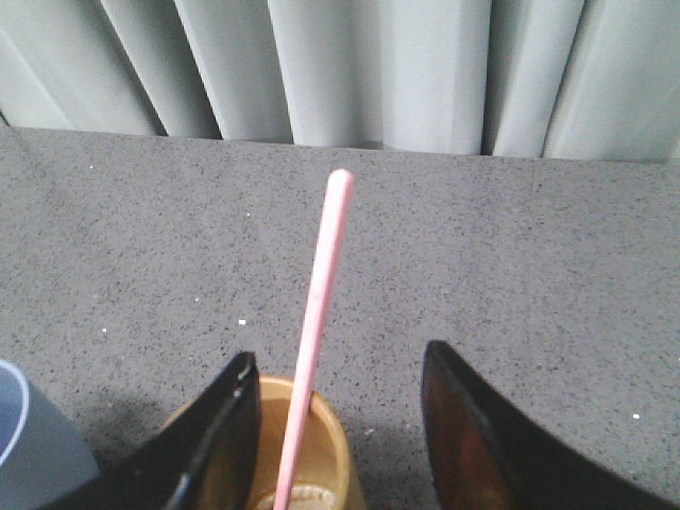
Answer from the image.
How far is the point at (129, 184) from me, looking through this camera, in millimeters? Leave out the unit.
526
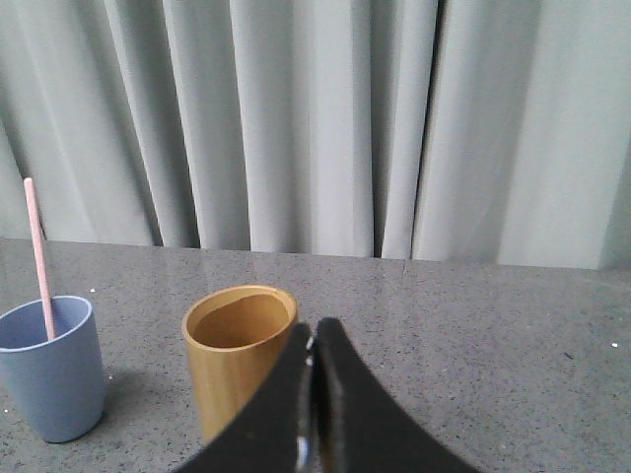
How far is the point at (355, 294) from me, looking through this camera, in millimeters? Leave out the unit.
608
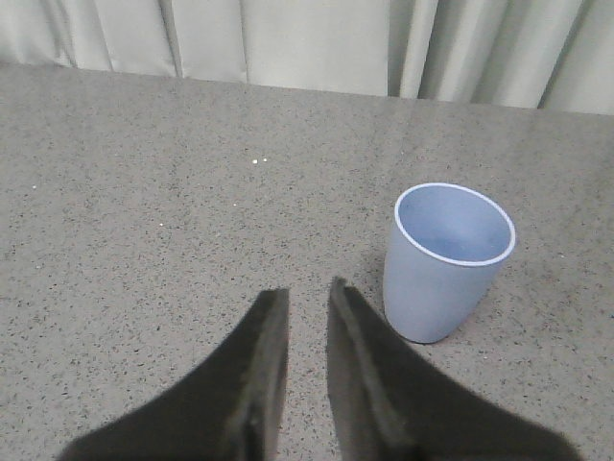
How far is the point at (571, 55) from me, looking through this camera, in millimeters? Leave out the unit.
661
